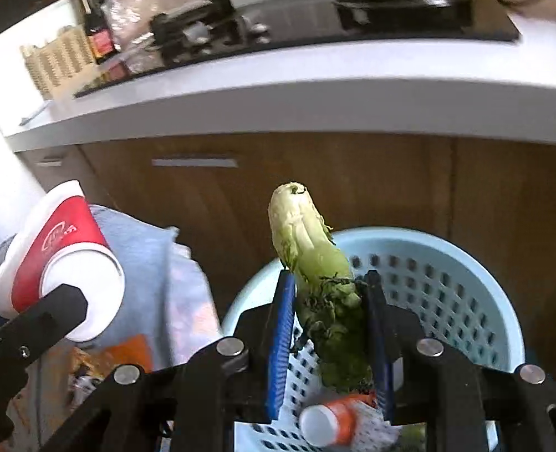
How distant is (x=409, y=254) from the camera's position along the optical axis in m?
0.330

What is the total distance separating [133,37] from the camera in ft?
2.701

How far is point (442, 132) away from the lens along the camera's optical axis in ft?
0.773

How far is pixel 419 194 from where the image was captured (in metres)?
0.314

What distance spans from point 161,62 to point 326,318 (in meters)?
0.465

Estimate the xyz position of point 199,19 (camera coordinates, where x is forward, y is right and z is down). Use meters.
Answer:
(0.563, -0.166, -0.392)

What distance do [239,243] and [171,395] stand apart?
1.485ft

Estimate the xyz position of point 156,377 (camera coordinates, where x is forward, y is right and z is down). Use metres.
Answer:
(0.077, -0.032, 0.039)

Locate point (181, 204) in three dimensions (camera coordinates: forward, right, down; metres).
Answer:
(0.514, -0.150, -0.031)

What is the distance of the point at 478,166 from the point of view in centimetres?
26.0

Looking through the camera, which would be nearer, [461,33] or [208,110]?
[461,33]

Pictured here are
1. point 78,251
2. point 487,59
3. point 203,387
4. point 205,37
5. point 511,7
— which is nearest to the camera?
point 203,387

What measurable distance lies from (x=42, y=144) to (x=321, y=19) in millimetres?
595

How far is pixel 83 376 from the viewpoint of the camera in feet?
0.807

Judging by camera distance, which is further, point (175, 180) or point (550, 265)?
point (175, 180)

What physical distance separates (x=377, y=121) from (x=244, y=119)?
128mm

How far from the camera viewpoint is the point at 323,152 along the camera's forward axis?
325 mm

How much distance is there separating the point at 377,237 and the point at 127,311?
0.840ft

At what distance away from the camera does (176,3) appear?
2.784 feet

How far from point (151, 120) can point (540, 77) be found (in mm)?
393

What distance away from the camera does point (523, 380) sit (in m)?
0.058

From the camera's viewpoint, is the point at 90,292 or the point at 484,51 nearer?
the point at 90,292

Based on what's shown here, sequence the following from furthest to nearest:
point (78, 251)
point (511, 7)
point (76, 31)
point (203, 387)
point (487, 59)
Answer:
1. point (76, 31)
2. point (511, 7)
3. point (487, 59)
4. point (78, 251)
5. point (203, 387)
